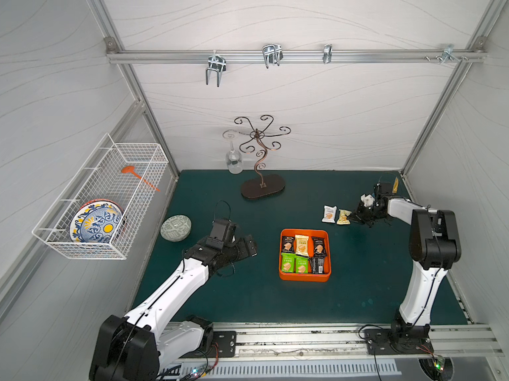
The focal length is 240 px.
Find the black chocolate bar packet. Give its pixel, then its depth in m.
(317, 260), 0.899 m
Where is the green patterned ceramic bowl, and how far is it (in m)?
(174, 228), 1.001 m
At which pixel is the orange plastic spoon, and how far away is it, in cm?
(128, 169), 78.8 cm
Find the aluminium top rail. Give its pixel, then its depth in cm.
(435, 55), 81.1 cm
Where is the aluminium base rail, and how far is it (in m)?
(279, 340), 0.762 m
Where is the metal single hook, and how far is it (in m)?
(327, 57), 0.795 m
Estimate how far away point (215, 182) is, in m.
1.19
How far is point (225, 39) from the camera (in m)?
0.81
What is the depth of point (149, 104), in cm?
97.2
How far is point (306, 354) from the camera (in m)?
0.74
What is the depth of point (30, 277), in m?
0.51
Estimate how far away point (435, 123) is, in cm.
103.4
